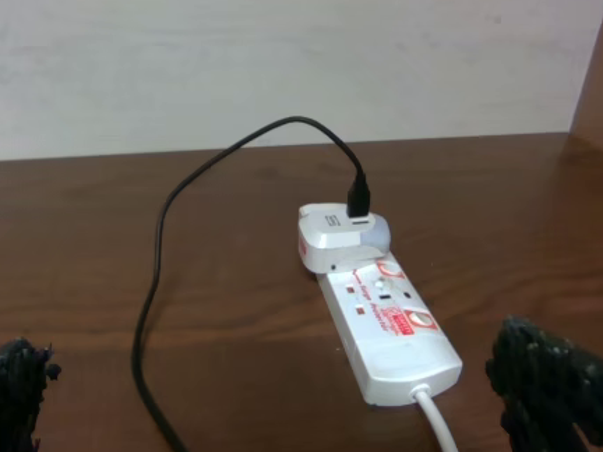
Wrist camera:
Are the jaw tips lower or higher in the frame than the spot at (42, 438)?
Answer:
higher
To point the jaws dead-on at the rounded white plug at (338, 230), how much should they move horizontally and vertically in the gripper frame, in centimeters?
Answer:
6.3 cm right, 8.4 cm down
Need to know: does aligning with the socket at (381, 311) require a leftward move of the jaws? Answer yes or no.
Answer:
no
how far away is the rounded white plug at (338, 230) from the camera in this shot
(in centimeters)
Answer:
33.3 cm
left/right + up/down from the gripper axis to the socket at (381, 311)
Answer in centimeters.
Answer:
8.7 cm right, 12.1 cm down
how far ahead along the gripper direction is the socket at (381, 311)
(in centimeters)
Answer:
17.7 cm
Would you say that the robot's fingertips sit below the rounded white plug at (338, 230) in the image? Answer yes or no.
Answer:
yes
